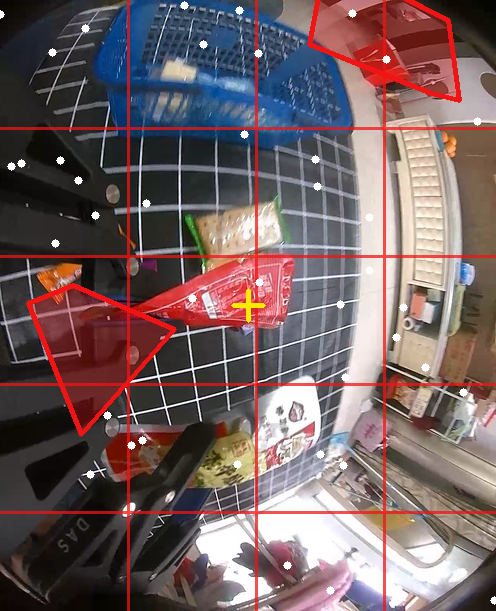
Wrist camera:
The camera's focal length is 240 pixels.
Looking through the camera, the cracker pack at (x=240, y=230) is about 28.9 cm away.
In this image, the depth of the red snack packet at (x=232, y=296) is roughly 10.5 cm.
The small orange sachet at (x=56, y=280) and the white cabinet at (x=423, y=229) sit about 164.7 cm from each other.
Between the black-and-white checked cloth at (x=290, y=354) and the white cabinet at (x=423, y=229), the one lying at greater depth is the white cabinet.
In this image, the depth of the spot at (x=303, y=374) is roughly 41.9 cm.
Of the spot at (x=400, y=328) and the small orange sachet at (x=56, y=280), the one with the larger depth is the spot at (x=400, y=328).
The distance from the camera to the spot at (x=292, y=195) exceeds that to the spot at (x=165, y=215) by 7.1 cm.
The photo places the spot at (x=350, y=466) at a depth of 159.5 cm.
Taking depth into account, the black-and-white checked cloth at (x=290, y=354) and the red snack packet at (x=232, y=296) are 31.3 cm apart.
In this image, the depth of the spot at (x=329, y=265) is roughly 39.0 cm.
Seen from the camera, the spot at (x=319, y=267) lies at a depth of 38.0 cm.
